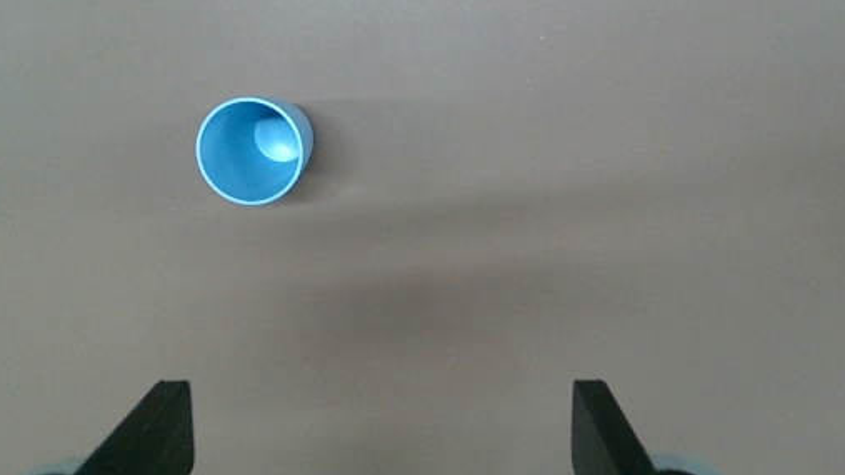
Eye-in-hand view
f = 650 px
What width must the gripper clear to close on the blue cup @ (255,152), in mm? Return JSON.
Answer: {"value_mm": 85}
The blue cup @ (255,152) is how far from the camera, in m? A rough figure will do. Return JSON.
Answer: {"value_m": 0.57}
